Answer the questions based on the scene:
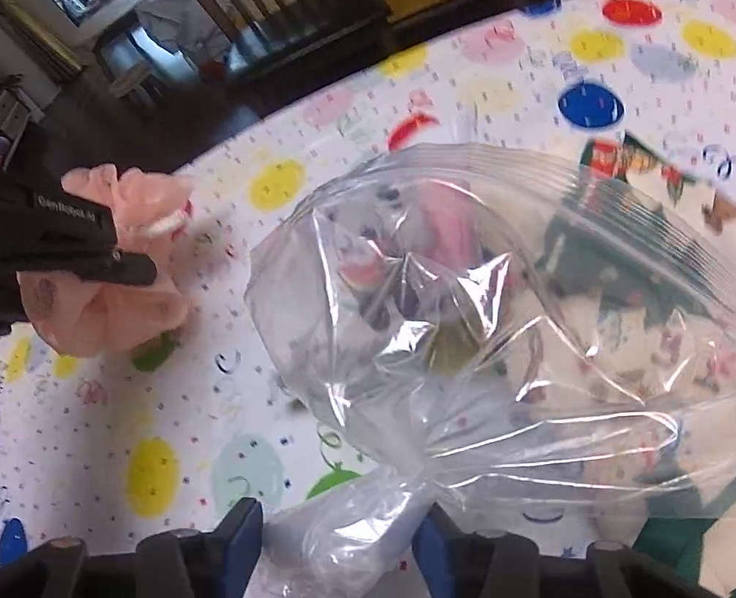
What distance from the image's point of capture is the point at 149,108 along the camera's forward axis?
2.541 m

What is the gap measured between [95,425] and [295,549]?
236 mm

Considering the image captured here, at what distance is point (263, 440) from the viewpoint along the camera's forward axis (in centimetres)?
24.4

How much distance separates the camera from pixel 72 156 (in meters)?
2.716

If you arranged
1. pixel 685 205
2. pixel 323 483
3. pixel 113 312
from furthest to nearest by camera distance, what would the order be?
pixel 113 312
pixel 323 483
pixel 685 205

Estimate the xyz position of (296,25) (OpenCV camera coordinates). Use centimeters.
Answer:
(-17.3, -72.0, 128.3)

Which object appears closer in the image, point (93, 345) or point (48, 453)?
point (93, 345)

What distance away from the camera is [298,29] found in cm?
127.1

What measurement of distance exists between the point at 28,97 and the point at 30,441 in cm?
431.8

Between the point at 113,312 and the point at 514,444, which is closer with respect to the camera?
the point at 514,444

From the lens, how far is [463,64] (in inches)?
13.64

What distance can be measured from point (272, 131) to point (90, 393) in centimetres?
22.7

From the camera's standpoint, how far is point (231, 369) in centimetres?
27.7

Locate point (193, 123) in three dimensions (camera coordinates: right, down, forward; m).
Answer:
(-0.732, -0.776, 2.172)

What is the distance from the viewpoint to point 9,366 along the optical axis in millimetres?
389

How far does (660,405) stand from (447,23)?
1832mm

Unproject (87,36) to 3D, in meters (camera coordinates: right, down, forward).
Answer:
(-1.521, -1.552, 2.510)

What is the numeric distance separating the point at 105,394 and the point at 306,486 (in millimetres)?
168

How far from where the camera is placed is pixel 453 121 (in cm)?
31.5

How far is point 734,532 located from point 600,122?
8.67 inches

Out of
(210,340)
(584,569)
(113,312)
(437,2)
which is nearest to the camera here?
(584,569)

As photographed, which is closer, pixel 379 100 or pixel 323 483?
pixel 323 483

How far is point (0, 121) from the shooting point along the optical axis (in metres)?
3.050
